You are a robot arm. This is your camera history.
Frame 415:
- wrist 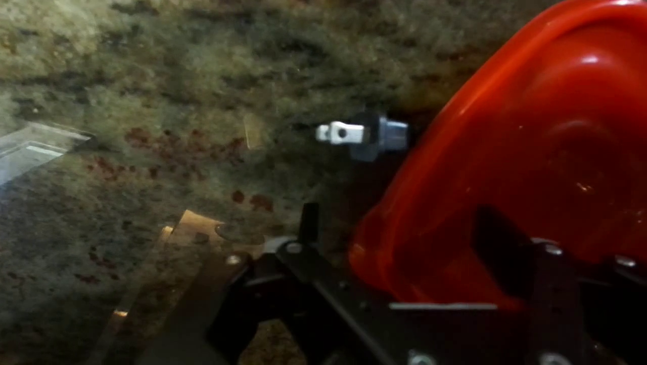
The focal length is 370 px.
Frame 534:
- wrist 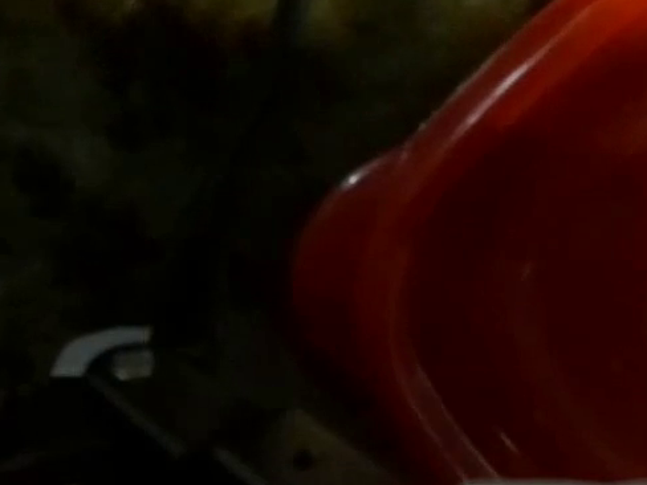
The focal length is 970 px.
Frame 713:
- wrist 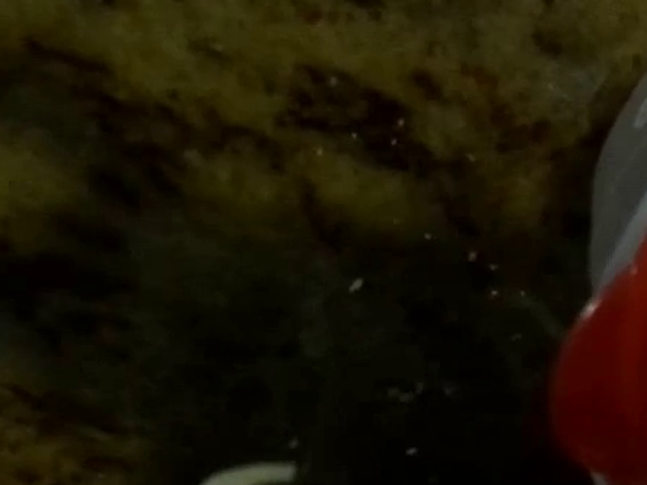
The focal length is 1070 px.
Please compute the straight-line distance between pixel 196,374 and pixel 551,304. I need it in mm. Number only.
93
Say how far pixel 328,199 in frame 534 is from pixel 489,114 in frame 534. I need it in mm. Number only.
32
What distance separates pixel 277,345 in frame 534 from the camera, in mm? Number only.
185
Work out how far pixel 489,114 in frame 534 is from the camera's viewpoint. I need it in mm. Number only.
154
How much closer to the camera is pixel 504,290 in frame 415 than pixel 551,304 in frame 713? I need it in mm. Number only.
143
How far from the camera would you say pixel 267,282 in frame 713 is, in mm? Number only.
263
